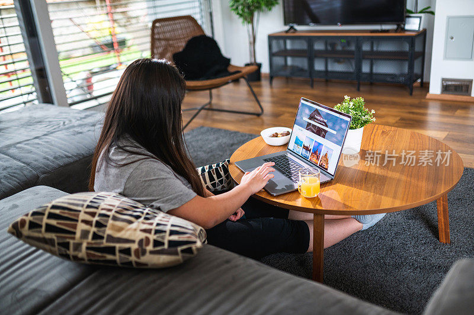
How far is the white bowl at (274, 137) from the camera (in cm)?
201.9
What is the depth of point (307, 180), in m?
1.488
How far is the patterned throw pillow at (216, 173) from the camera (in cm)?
183.9
